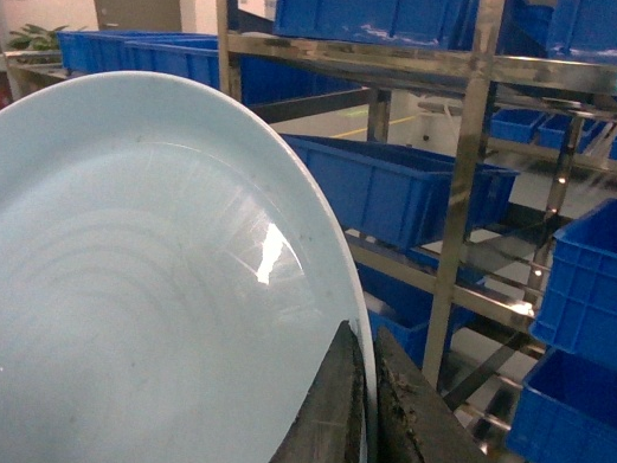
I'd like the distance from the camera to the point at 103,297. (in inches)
5.4 inches.
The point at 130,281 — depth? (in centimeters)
The camera is 13.4 centimeters from the point at 130,281.
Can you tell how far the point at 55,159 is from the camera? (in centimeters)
14.7 centimeters, roughly.
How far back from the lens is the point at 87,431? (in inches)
5.0 inches.
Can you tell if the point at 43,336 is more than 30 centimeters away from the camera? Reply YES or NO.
NO
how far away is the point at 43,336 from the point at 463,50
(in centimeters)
That's roughly 90.3 centimeters.
